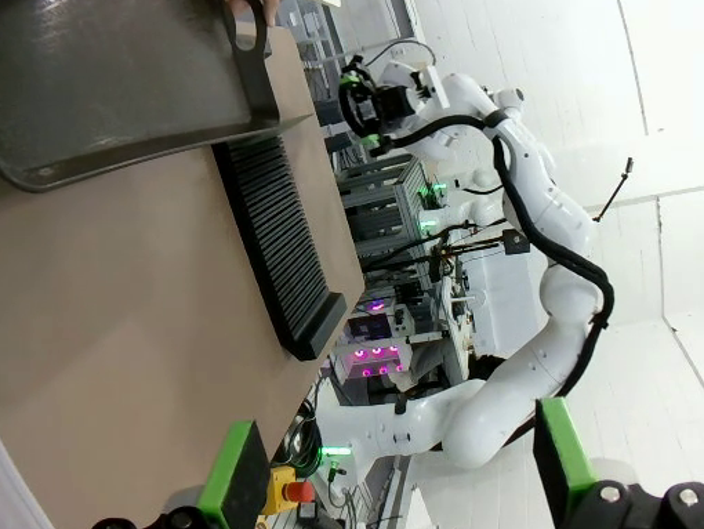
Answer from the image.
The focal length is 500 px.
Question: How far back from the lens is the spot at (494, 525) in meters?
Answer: 3.08 m

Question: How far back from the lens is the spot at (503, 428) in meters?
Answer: 0.89 m

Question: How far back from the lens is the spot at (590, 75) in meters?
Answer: 3.78 m

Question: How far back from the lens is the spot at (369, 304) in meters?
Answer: 2.98 m

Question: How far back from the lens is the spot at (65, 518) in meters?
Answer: 0.32 m

